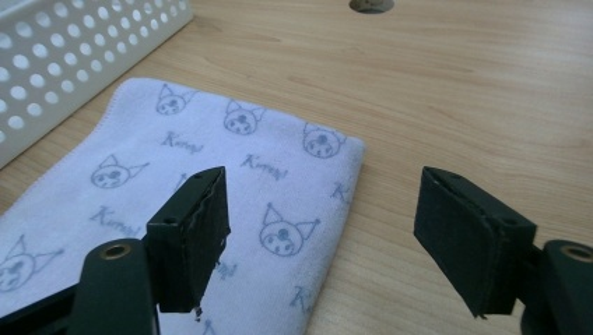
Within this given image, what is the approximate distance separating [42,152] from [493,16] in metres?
0.417

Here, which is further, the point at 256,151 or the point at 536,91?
the point at 536,91

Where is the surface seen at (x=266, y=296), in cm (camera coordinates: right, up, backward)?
(-1.3, -5.5, -12.9)

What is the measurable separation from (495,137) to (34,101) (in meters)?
0.329

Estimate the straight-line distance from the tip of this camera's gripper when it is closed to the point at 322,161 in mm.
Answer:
57

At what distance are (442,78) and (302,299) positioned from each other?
20.6 cm

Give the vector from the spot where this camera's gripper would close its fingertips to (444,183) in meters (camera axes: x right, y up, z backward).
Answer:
(0.034, 0.002, 0.026)

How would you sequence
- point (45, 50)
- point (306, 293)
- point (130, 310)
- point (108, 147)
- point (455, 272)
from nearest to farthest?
point (130, 310) < point (455, 272) < point (306, 293) < point (108, 147) < point (45, 50)

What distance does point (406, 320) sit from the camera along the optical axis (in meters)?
0.138

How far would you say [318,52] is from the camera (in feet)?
0.926

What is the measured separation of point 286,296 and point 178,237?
7.8 centimetres

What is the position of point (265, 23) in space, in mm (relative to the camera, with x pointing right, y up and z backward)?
(-33, 156, -326)

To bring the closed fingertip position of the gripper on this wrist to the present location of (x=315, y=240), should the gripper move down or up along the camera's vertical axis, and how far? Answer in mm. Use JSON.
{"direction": "down", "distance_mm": 29}

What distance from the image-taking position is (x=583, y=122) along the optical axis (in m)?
0.204

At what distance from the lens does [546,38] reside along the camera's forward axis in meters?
0.268

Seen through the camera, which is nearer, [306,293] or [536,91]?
[306,293]

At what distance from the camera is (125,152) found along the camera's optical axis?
0.183 metres

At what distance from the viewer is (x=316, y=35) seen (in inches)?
11.87

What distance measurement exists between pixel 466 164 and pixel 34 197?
0.252 m

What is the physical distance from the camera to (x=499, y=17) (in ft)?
0.972

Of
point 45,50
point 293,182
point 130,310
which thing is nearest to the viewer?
point 130,310

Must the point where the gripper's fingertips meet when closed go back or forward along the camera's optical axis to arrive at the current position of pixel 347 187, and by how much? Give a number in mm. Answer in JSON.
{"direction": "forward", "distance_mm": 51}

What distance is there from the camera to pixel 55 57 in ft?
0.741

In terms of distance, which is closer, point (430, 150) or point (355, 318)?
point (355, 318)

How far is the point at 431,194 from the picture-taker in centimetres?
9.1

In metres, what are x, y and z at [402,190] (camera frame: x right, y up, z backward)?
(0.063, -0.014, -0.181)
